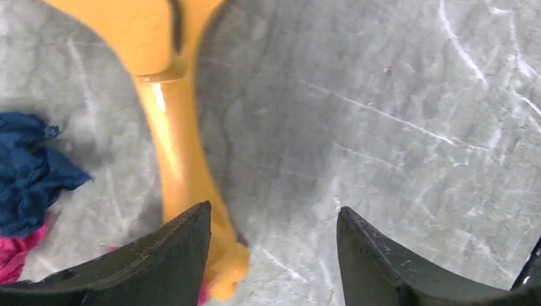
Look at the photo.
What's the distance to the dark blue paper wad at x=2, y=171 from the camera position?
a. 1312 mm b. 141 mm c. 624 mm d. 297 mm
b
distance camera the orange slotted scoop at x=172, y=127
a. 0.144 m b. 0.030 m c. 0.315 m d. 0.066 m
a
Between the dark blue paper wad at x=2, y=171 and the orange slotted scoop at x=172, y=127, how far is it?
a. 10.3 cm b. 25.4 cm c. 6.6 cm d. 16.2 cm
c
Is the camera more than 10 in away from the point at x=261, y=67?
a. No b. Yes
a
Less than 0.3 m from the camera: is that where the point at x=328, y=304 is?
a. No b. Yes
b
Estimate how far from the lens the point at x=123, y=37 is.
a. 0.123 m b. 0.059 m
a
